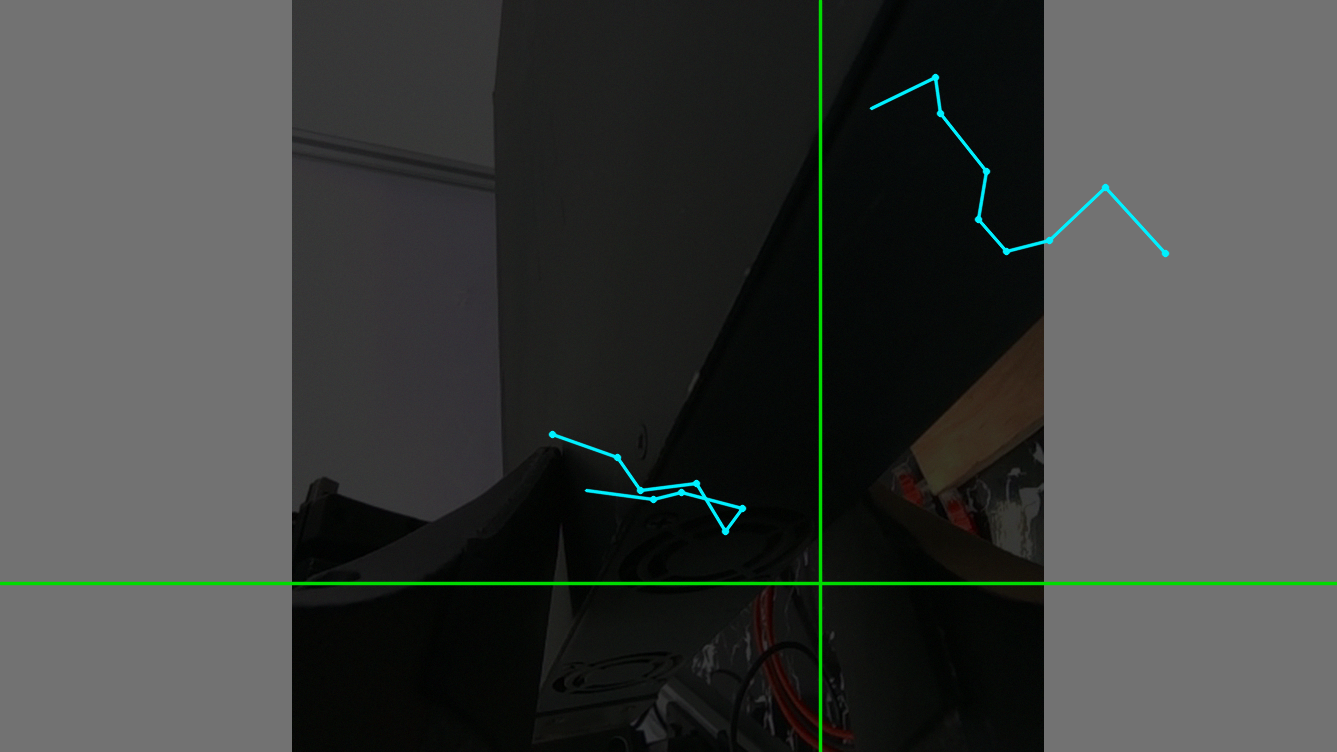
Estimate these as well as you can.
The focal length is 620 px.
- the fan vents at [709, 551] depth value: 4.4 inches.
